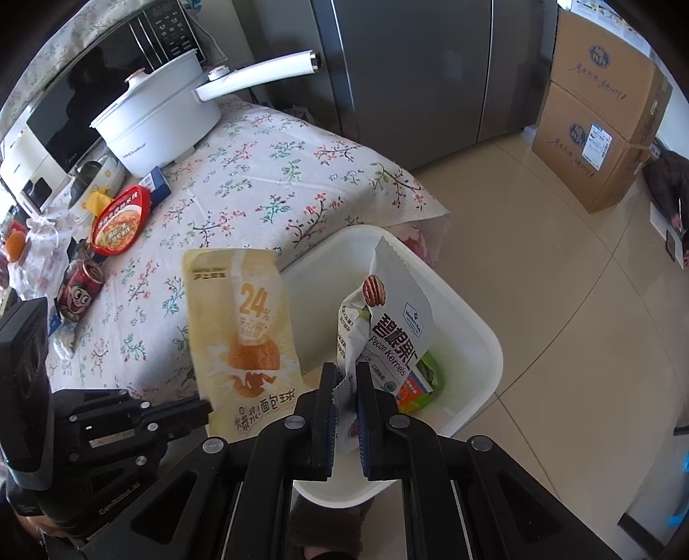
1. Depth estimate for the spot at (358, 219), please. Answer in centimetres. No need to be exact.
Roughly 26 centimetres from the viewpoint.
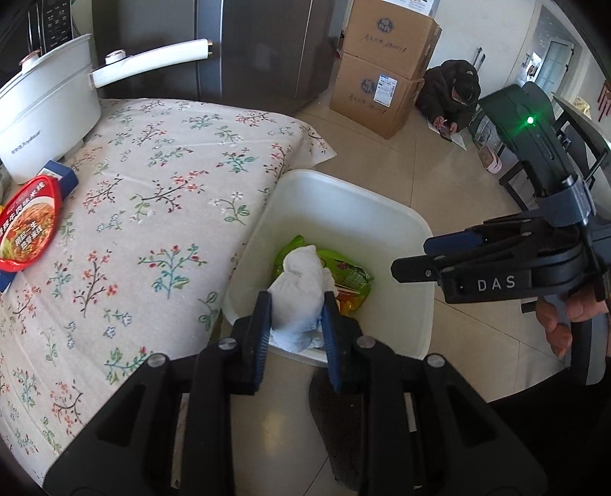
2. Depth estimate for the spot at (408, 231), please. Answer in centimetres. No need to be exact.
Roughly 31 centimetres from the viewpoint.
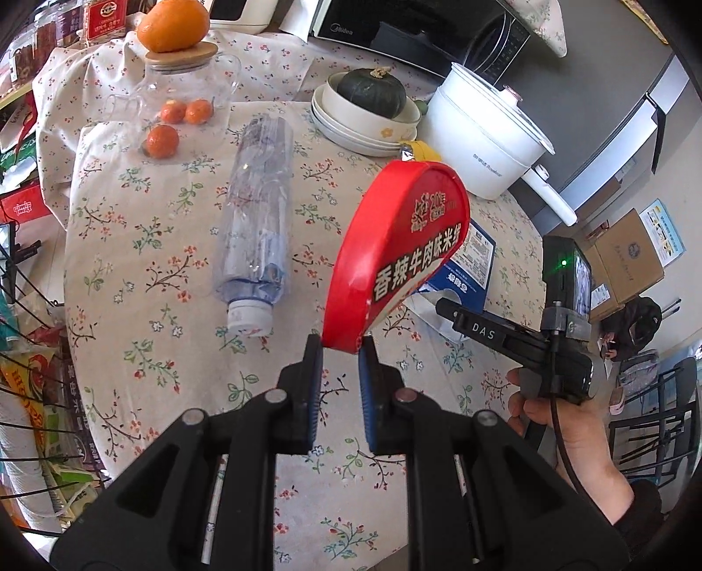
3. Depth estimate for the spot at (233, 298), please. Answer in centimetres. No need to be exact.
Roughly 17 centimetres from the viewpoint.
